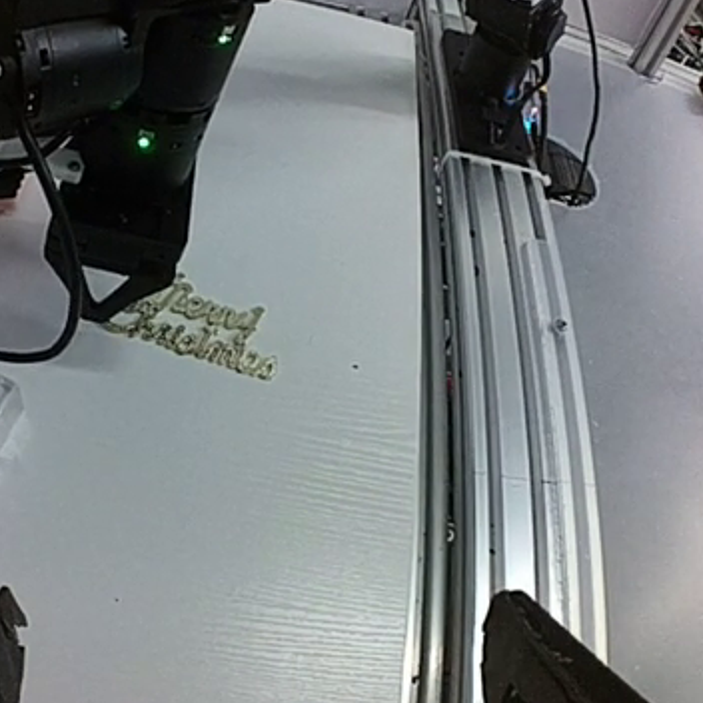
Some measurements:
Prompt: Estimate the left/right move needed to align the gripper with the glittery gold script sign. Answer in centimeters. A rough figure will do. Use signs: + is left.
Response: 4

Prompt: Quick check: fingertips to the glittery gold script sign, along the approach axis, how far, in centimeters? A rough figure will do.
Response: 31

